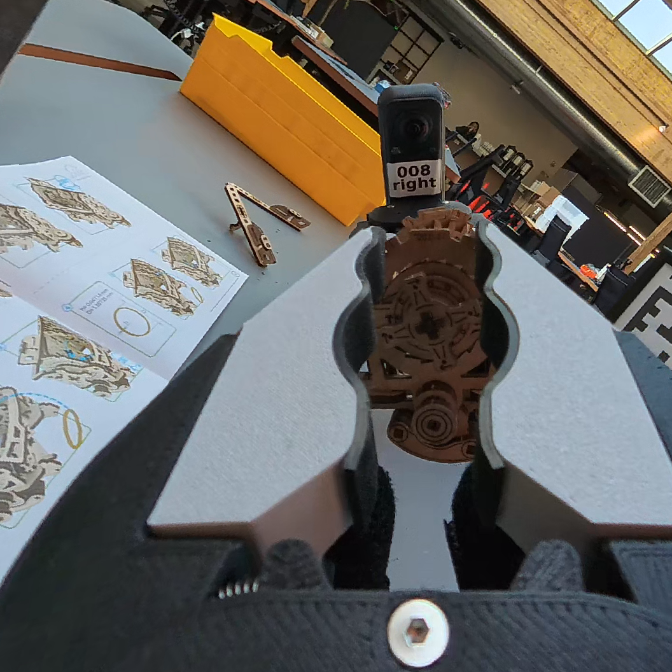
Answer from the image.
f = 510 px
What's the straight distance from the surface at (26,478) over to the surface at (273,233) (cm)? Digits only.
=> 34.5
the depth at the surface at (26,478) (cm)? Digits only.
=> 19.5
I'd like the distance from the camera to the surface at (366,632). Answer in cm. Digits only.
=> 5.4
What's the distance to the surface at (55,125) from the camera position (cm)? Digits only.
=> 39.9
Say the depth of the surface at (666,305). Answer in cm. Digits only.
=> 89.6
